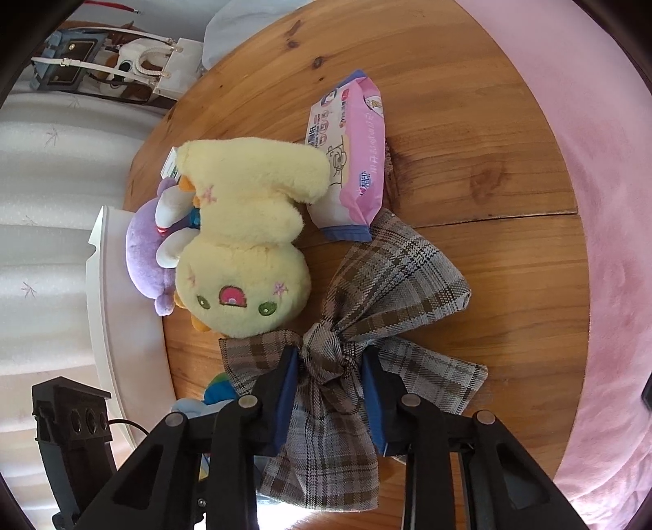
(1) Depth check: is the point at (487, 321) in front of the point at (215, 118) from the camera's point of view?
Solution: Yes
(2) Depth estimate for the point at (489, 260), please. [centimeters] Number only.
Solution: 11.7
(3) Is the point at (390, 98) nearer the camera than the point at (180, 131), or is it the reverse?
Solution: point at (390, 98)
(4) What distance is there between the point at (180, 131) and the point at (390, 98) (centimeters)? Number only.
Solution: 30.6
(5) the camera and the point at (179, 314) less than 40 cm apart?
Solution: Yes
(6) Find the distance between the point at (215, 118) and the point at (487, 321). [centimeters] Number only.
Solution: 32.8
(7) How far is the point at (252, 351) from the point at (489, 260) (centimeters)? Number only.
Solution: 14.4
